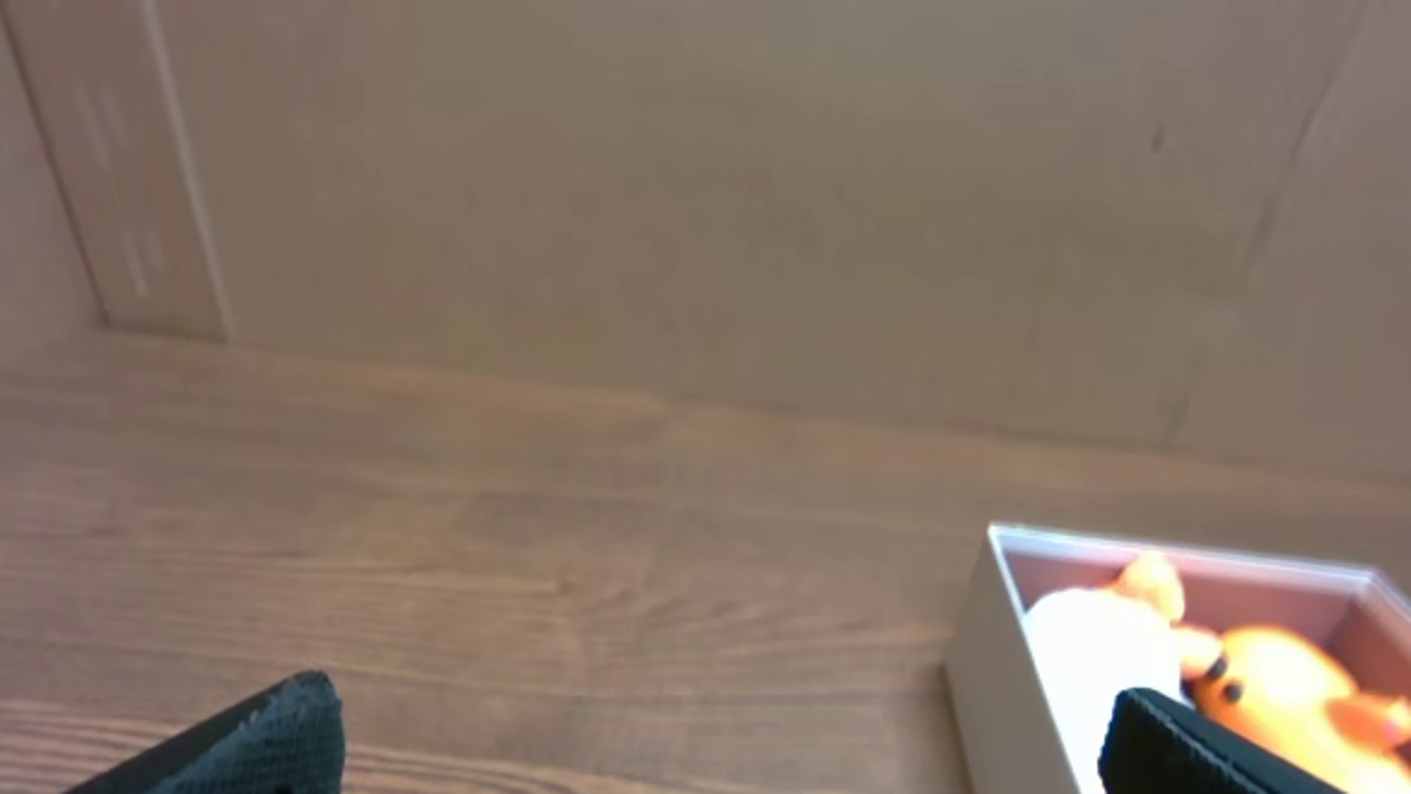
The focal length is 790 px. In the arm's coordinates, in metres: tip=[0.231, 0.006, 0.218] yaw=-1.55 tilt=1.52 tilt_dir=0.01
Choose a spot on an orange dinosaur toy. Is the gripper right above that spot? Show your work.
Orange dinosaur toy: pixel (1274, 689)
Where the gripper would land: below the image
Offset right in the image ~ 0.271 m
Offset up in the image ~ 0.185 m
Image right, in the arm's axes = (cos(yaw), sin(yaw)) = (cos(-1.55), sin(-1.55)) = (0.021, -1.000)
Image up, in the arm's axes = (-sin(yaw), cos(yaw)) = (1.000, 0.021)
Move = offset right * image right + offset up * image up = 0.271 * (0.021, -1.000) + 0.185 * (1.000, 0.021) = (0.191, -0.267) m
New position = tip + move = (0.231, 0.006) + (0.191, -0.267) = (0.422, -0.261) m
Length of the move = sqrt(0.191**2 + (-0.267)**2) = 0.328 m
Lined up (within 0.02 m)? 0.328 >= 0.02, so no
